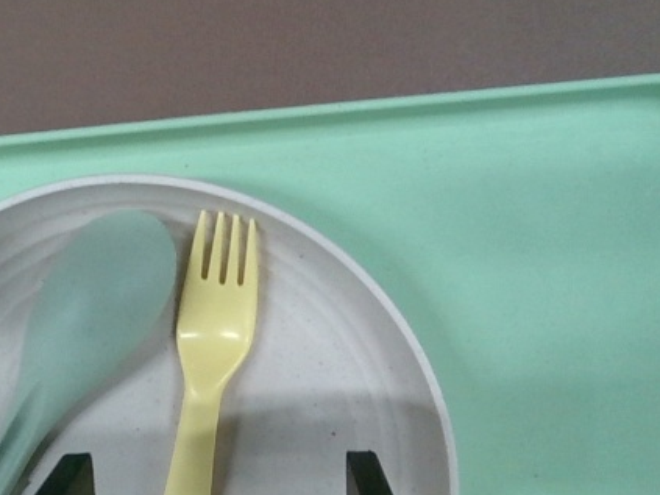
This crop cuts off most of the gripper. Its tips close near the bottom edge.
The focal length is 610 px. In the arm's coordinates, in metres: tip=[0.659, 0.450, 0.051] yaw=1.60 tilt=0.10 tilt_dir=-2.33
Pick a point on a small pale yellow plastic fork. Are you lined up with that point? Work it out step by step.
Small pale yellow plastic fork: pixel (200, 394)
Going straight down, the gripper lands at: (235, 425)
Gap right in the image ≈ -0.010 m
Gap up in the image ≈ 0.013 m
Image right, in the arm's axes = (cos(yaw), sin(yaw)) = (cos(1.60), sin(1.60)) = (-0.029, 1.000)
Image up, in the arm's axes = (-sin(yaw), cos(yaw)) = (-1.000, -0.029)
Move = gap right × image right + gap up × image up = -0.010 × (-0.029, 1.000) + 0.013 × (-1.000, -0.029) = (-0.013, -0.010) m
Target = tip + move = (0.659, 0.450) + (-0.013, -0.010) = (0.646, 0.440) m
Distance to move = √((-0.013)² + (-0.010)²) = 0.016 m
Lined up (within 0.02 m)? 0.016 < 0.02, so yes
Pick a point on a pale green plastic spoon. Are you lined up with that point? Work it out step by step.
Pale green plastic spoon: pixel (75, 345)
Going straight down, the gripper lands at: (235, 425)
Gap right in the image ≈ -0.047 m
Gap up in the image ≈ 0.031 m
Image right, in the arm's axes = (cos(yaw), sin(yaw)) = (cos(1.60), sin(1.60)) = (-0.029, 1.000)
Image up, in the arm's axes = (-sin(yaw), cos(yaw)) = (-1.000, -0.029)
Move = gap right × image right + gap up × image up = -0.047 × (-0.029, 1.000) + 0.031 × (-1.000, -0.029) = (-0.030, -0.048) m
Target = tip + move = (0.659, 0.450) + (-0.030, -0.048) = (0.629, 0.402) m
Distance to move = √((-0.030)² + (-0.048)²) = 0.057 m
Lined up (within 0.02 m)? 0.057 ≥ 0.02, so no
